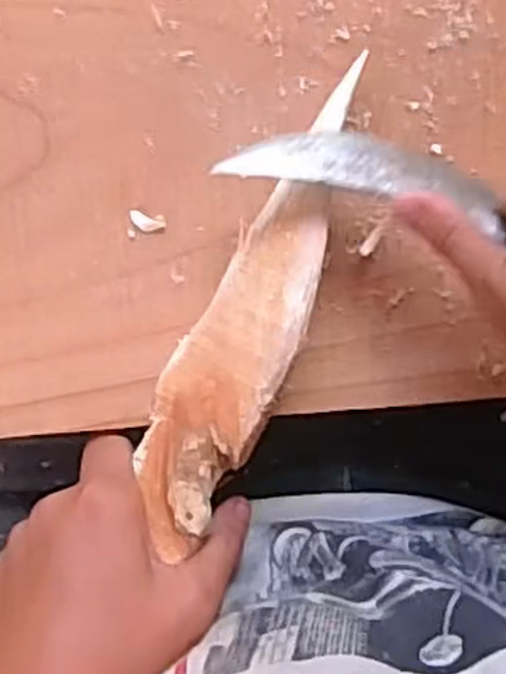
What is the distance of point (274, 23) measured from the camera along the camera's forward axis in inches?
14.67

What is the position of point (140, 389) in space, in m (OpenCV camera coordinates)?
(-0.049, 0.023, 0.401)

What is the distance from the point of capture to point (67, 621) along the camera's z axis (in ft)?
1.153

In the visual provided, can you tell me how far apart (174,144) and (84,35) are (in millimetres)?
56

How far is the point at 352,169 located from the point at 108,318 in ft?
0.401

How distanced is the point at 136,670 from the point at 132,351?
0.421 ft

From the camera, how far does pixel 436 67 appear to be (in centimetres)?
38.6

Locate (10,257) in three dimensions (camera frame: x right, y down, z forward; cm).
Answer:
(-10.1, -3.3, 38.4)

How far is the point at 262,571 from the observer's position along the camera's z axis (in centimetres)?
40.3

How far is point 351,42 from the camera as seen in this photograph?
37.9 cm

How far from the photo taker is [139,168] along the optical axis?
381mm

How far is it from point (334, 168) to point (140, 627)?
19.2 centimetres

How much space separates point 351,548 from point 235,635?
0.061 meters

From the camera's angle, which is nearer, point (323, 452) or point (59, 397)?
point (59, 397)

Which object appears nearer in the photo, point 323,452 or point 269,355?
point 269,355

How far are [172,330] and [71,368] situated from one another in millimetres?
46

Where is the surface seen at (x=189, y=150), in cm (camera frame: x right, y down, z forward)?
(-2.7, -7.8, 38.2)

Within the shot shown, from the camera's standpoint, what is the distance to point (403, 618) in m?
0.346

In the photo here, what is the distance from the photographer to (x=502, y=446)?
47.9 centimetres

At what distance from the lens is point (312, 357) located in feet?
1.338
